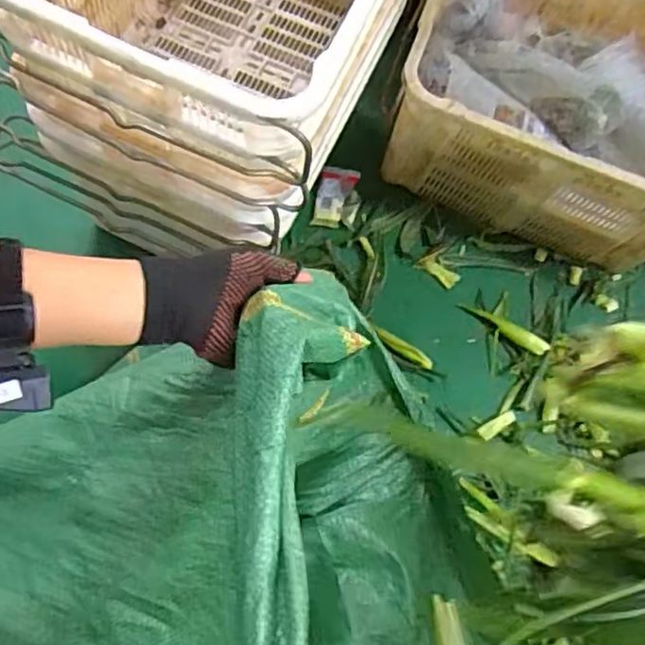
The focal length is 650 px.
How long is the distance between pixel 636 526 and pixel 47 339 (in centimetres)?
40.0

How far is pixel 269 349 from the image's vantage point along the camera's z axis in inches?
17.02

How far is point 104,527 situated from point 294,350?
0.990 ft

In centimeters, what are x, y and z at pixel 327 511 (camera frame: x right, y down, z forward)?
(0.0, 19.3, 69.1)

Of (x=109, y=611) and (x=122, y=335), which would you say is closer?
(x=122, y=335)

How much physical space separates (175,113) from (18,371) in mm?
487

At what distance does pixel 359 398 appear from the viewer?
2.364 ft

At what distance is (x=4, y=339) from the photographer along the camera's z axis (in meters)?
0.39

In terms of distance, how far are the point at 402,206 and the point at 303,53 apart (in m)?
0.44

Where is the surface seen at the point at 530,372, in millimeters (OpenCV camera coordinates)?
(407, 95, 1380)

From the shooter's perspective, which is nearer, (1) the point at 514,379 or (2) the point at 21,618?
(2) the point at 21,618

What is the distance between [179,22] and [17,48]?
1.398 feet

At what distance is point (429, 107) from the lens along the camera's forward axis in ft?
3.93

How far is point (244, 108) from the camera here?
726 millimetres

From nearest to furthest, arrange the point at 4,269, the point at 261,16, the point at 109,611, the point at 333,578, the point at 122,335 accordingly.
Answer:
the point at 4,269 < the point at 122,335 < the point at 109,611 < the point at 333,578 < the point at 261,16

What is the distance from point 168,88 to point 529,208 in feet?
2.78

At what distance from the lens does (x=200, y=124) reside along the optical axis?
2.602 feet

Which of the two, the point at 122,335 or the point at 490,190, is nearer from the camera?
the point at 122,335

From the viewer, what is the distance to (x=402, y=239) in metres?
1.44

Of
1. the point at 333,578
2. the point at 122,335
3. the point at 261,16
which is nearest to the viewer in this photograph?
the point at 122,335

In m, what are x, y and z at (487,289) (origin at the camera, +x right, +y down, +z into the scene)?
(0.343, -0.078, 1.440)

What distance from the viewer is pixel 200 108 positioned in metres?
0.77

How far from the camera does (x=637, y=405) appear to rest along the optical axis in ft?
1.75
